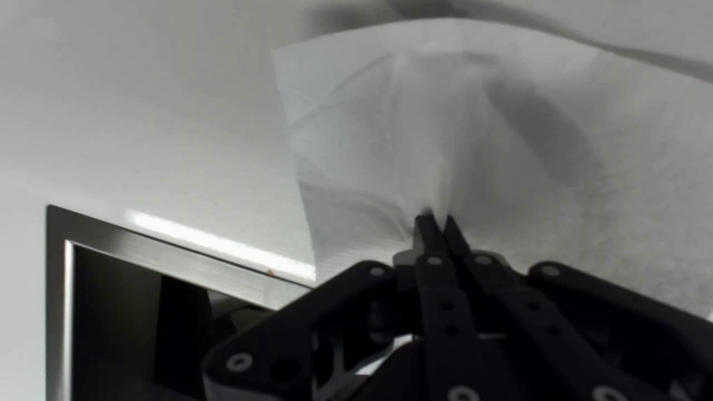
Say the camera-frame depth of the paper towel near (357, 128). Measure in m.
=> 0.166
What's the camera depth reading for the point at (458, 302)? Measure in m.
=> 0.099
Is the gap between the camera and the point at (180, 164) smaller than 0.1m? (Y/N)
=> N
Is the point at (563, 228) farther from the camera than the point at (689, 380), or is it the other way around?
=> point at (563, 228)
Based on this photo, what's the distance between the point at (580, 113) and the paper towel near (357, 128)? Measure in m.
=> 0.085
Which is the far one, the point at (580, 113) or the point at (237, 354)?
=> point at (580, 113)
